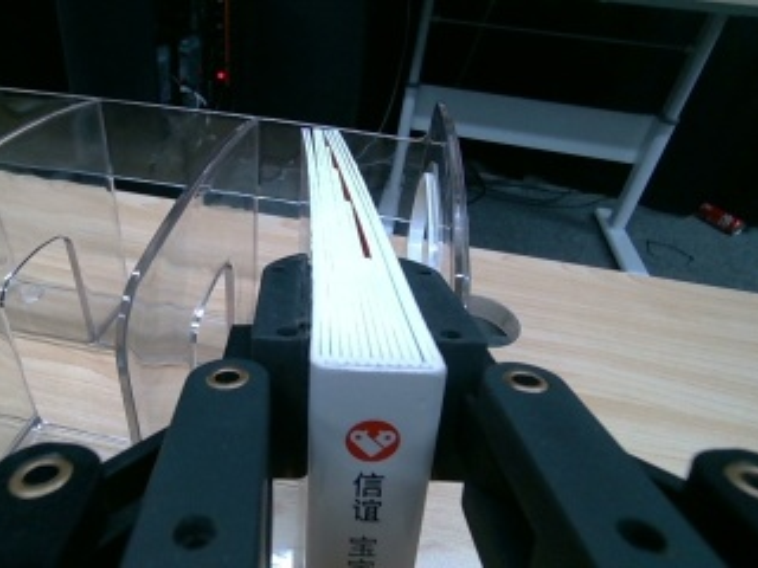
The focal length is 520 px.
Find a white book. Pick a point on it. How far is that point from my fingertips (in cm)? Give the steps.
Where the fingertips would meet: pixel (345, 313), depth ≈ 11.2 cm
White book: pixel (377, 365), depth ≈ 7.0 cm
Forward = object depth − fingertip depth = 7.0 − 11.2 = -4.2 cm
Right of the fingertips ≈ 0.1 cm
Down from the fingertips ≈ 0.5 cm
Distance = √(forward² + right² + down²) = √((-4.2)² + 0.1² + 0.5²) = 4.2 cm
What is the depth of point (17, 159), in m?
0.20
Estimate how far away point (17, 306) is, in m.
0.30
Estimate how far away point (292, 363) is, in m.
0.08
